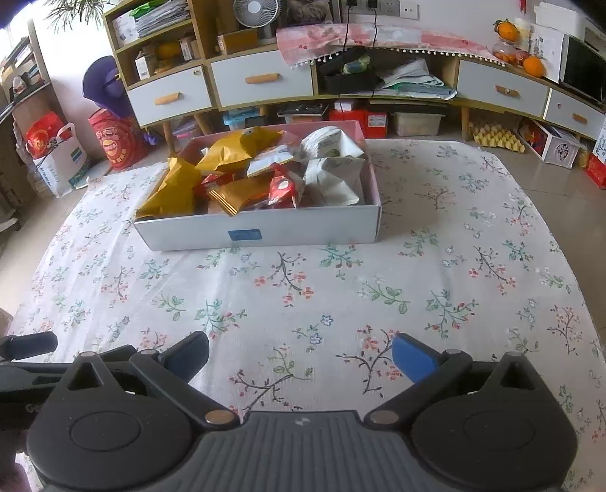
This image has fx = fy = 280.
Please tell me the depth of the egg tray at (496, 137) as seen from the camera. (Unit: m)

0.936 metres

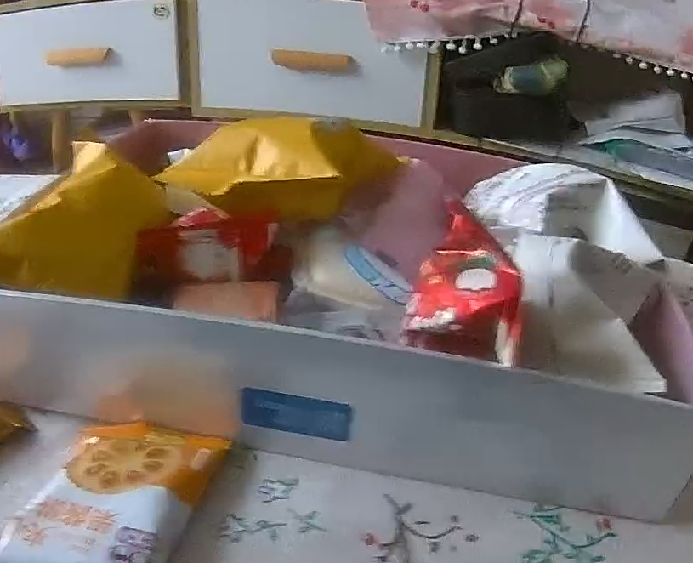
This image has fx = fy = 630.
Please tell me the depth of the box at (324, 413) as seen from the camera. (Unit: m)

0.168 metres

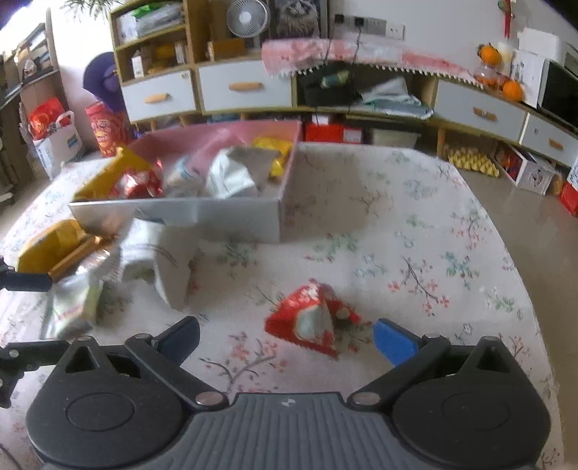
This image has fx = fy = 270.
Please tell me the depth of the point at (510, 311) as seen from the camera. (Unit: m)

0.167 metres

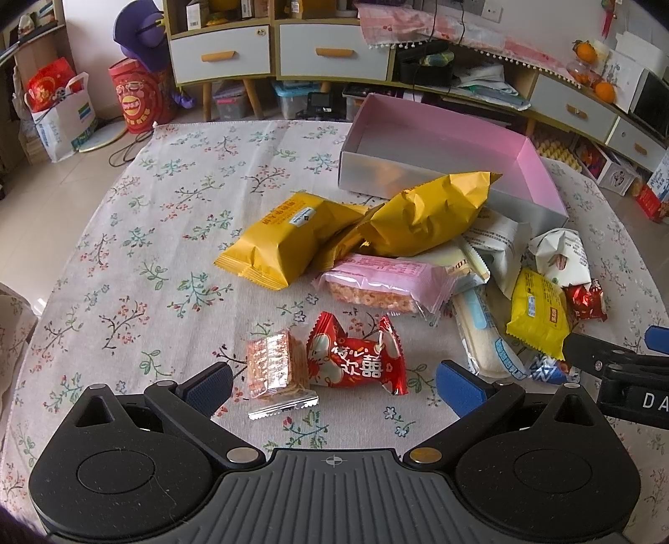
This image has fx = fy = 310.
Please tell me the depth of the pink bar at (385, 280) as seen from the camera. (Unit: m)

0.198 metres

